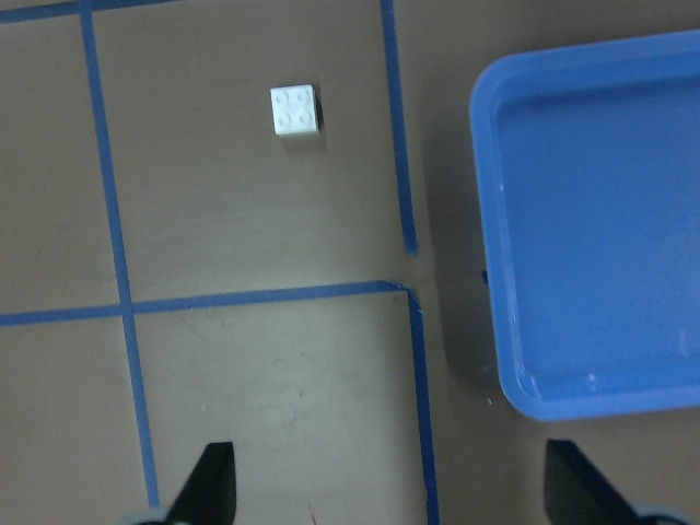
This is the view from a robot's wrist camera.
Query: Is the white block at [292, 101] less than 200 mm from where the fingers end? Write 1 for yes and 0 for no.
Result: 0
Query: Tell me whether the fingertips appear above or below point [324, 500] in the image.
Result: above
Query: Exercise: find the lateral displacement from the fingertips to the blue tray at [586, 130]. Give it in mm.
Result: 167 right
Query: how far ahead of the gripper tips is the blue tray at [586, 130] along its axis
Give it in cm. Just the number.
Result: 25.2
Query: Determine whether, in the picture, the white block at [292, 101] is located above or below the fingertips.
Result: above
